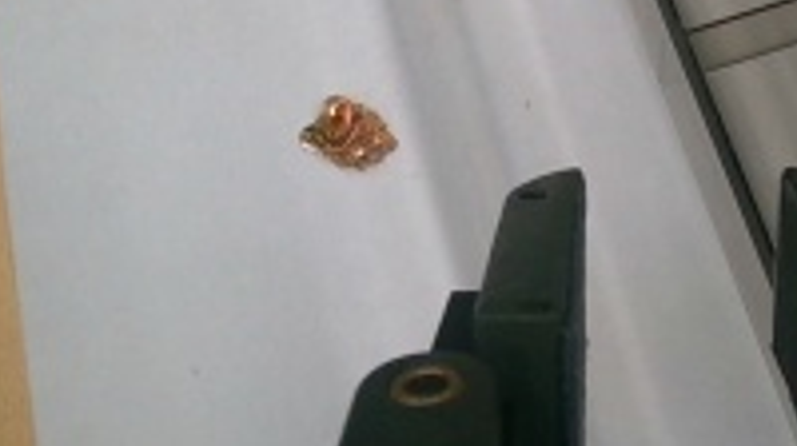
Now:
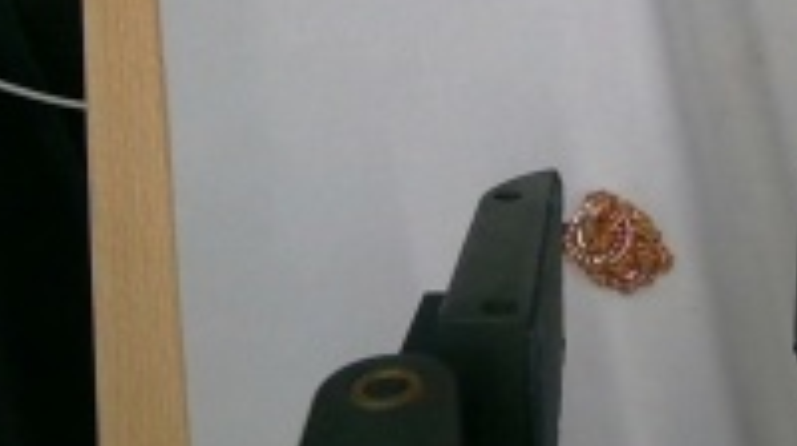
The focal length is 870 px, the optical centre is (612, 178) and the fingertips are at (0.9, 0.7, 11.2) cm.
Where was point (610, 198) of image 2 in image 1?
[343, 101]
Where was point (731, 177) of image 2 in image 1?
[439, 79]
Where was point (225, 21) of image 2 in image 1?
[39, 15]
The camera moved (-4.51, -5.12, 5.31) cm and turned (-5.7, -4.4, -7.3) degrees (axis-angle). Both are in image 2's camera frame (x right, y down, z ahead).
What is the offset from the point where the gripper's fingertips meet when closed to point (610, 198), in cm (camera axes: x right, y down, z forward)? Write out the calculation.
Same point in image 1: (343, 101)
Lens distortion: small
Without the rotation = (343, 101) rotated by (5.7, 4.4, 7.3) degrees = (428, -14)
Parallax in y = -14 - 198 = -212 px
Pixels from centre = -14 - 178 = -192 px
Depth = (focal length × move down - pixels from centre × move ahead) / parallax = (870 × (-5.12) - (-192) × 5.31) / (-212) = (-4454.4 - (-1019.52)) / (-212) = -3434.88 / (-212) = 16.2 cm
Right of the camera = (x - centre x) × depth / focal length = (610 - 612) × 16.2 / 870 = 0.0 cm
Down from the camera = (y - centre y) × depth / focal length = (198 - 178) × 16.2 / 870 = 0.4 cm
From the fingertips = (right, down, depth) - fingertips = (0.0, 0.4, 16.2) - (0.9, 0.7, 11.2) = (-0.9, -0.3, 5.0) cm
Between the fingers? no
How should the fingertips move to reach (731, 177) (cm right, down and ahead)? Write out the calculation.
Same point in image 1: (439, 79)
Lens distortion: small
Without the rotation = (439, 79) rotated by (5.7, 4.4, 7.3) degrees = (525, -25)
Parallax in x = 525 - 731 = -206 px
Pixels from centre = 525 - 612 = -87 px
Depth = (focal length × move right - pixels from centre × move ahead) / parallax = (870 × (-4.51) - (-87) × 5.31) / (-206) = (-3923.7 - (-461.97)) / (-206) = -3461.73 / (-206) = 16.8 cm
Right of the camera = (x - centre x) × depth / focal length = (731 - 612) × 16.8 / 870 = 2.3 cm
Down from the camera = (y - centre y) × depth / focal length = (177 - 178) × 16.8 / 870 = 0.0 cm
From the fingertips = (right, down, depth) - fingertips = (2.3, 0.0, 16.8) - (0.9, 0.7, 11.2) = (1.4, -0.7, 5.6) cm
Between the fingers? no
